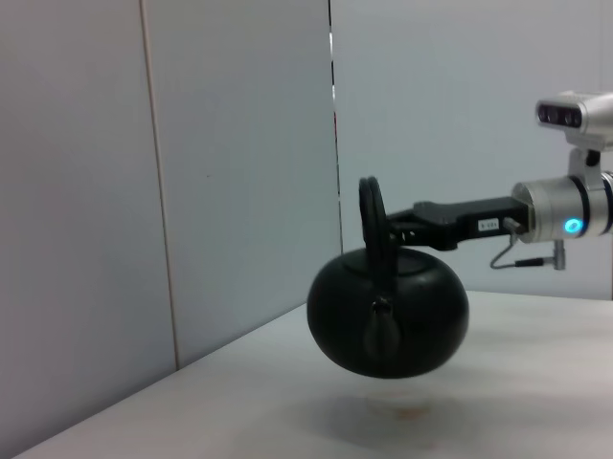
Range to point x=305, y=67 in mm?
862 millimetres
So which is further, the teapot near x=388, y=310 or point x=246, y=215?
point x=246, y=215
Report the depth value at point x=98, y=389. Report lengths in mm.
561 millimetres
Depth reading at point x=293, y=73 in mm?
836 millimetres
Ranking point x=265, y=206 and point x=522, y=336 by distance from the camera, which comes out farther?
point x=265, y=206
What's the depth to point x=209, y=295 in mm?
691 millimetres
